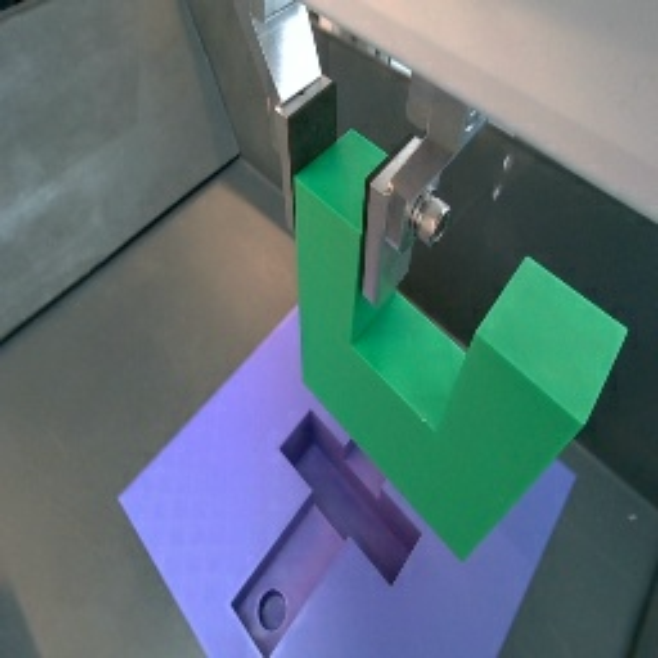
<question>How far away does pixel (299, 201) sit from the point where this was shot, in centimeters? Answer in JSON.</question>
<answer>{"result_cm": 14.1}</answer>
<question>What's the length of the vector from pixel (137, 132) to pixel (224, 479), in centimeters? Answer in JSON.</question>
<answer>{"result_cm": 35.1}</answer>
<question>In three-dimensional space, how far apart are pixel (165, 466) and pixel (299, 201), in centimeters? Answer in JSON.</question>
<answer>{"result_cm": 21.3}</answer>
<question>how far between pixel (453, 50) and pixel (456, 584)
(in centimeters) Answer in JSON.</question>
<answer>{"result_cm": 24.9}</answer>
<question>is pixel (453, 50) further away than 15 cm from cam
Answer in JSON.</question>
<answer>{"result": false}</answer>
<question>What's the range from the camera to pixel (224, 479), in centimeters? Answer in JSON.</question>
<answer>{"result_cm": 28.6}</answer>
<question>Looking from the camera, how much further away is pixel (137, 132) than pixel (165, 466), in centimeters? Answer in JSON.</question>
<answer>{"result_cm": 18.3}</answer>
